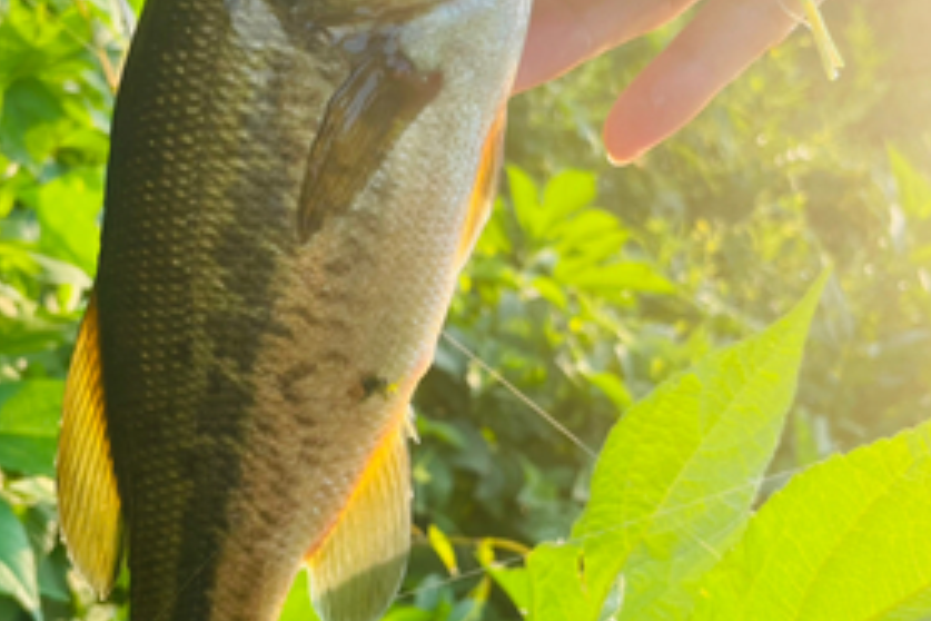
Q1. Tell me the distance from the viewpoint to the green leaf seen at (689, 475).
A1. 41.6 centimetres

